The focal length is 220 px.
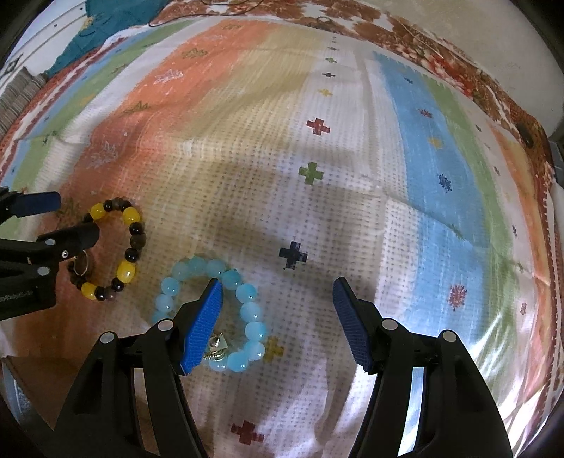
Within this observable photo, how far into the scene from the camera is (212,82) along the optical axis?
0.616 ft

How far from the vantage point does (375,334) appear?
2.74 inches

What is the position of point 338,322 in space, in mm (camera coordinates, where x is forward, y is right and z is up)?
(115, 33, -53)

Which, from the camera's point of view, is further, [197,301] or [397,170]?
[397,170]

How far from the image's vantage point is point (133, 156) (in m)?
0.146

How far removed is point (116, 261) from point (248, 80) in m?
0.213

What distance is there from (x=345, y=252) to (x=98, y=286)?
0.550 feet

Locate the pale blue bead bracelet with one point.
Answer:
(246,292)

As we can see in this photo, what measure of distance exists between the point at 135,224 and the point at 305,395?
0.496 ft

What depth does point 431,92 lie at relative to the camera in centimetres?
26.7

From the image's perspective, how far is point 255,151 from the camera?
0.151 meters

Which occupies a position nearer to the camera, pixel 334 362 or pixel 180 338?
pixel 180 338

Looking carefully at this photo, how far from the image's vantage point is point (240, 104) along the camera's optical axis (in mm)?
172

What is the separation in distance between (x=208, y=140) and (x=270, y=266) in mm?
108

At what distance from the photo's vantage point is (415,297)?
4.77 inches

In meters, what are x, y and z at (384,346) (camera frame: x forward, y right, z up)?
(0.064, 0.037, -0.042)

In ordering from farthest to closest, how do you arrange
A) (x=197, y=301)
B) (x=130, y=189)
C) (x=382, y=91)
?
(x=382, y=91) → (x=130, y=189) → (x=197, y=301)

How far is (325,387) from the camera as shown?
0.100 m
